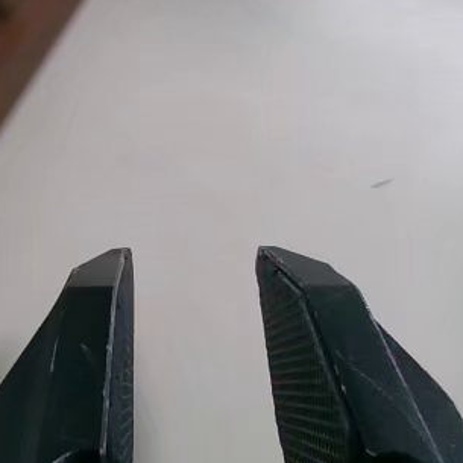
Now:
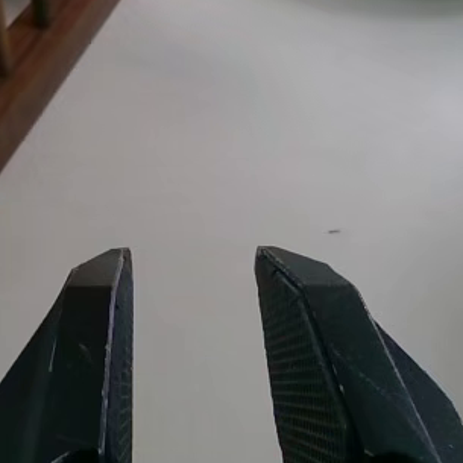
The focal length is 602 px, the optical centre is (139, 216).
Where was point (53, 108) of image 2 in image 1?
[59, 53]
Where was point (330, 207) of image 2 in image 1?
[369, 159]
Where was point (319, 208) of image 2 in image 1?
[357, 161]
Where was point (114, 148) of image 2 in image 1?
[128, 96]
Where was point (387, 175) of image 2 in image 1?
[431, 122]
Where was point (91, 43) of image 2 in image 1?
out of view
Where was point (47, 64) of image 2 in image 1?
[51, 3]
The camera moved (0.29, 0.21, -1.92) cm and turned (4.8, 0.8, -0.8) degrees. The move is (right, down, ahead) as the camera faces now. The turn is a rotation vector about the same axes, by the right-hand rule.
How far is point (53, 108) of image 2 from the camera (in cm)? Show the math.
Same point in image 1: (59, 53)
Lens distortion: small
With the camera's turn undone = (59, 53) rotated by (-4.8, -0.8, 0.8) degrees = (54, 105)
Parallax in y = 105 - 108 = -3 px, too small to triangulate
Estimated depth ≈ 23.7 cm
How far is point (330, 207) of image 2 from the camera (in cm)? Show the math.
Same point in image 1: (369, 159)
Lens distortion: small
With the camera's turn undone = (369, 159) rotated by (-4.8, -0.8, 0.8) degrees = (359, 213)
Parallax in x = 359 - 330 = 29 px
Pixels from centre = 359 - 139 = 220 px
Depth = (focal length · move right - pixels from centre · move ahead) / parallax = (602 · 0.29 - 220 · (-1.92)) / 29 = (174.58 - (-422.4)) / 29 = 596.98 / 29 = 20.6 cm
